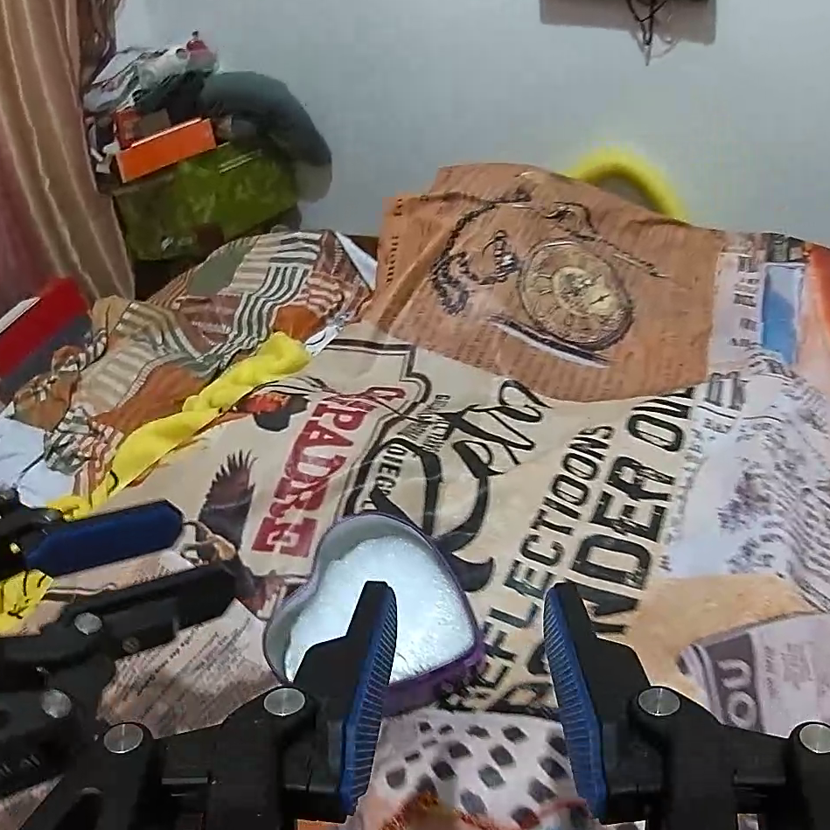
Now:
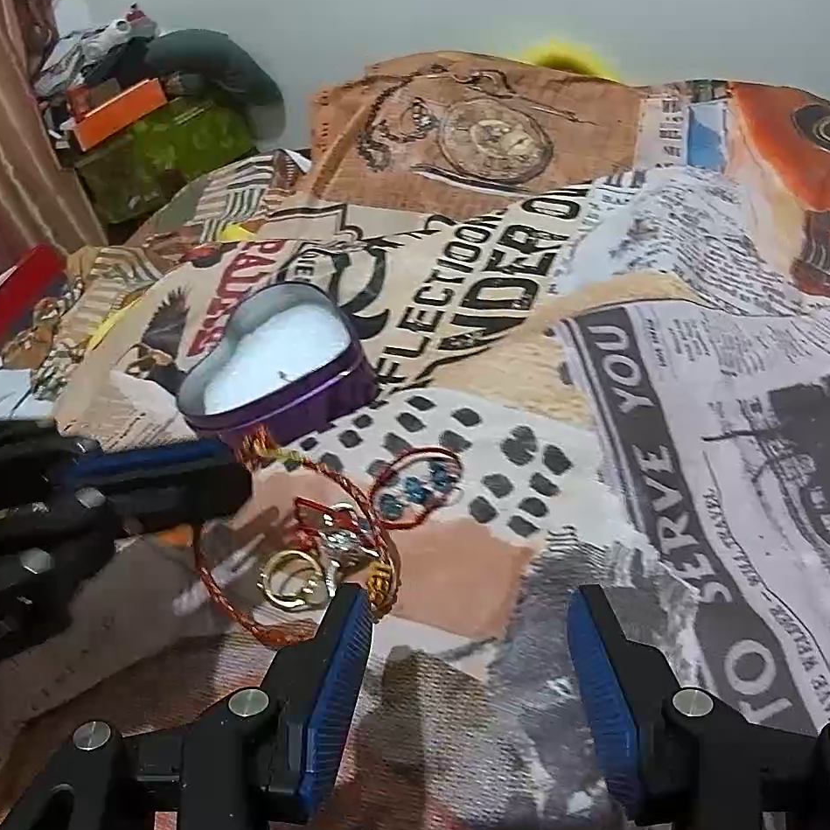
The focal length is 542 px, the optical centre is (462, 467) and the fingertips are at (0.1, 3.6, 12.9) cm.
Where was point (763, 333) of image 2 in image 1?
out of view
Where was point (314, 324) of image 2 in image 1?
[418, 571]
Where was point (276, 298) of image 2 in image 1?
[370, 527]
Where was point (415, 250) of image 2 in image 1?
[521, 481]
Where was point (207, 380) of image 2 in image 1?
[294, 615]
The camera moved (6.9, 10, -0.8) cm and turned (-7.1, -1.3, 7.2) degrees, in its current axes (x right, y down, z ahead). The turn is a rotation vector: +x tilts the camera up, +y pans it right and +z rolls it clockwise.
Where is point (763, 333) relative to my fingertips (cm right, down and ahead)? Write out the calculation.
In image 1: out of view, so can't triangulate
Estimated depth ≈ 23.1 cm
Right of the camera ≈ 14.9 cm
Down from the camera ≈ -6.6 cm
From the fingertips = (right, down, depth) − fingertips = (14.9, -6.6, 23.1) − (0.1, 3.6, 12.9) = (14.8, -10.2, 10.2) cm
Is that point where the fingertips would close? no
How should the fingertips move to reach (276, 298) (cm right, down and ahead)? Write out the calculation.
In image 1: (370, 527)
Lens distortion: too large to triangulate
Estimated depth ≈ 29.4 cm
Right of the camera ≈ -10.9 cm
Down from the camera ≈ -9.9 cm
From the fingertips = (right, down, depth) − fingertips = (-10.9, -9.9, 29.4) − (0.1, 3.6, 12.9) = (-11.0, -13.5, 16.5) cm
Is that point where the fingertips would close? no
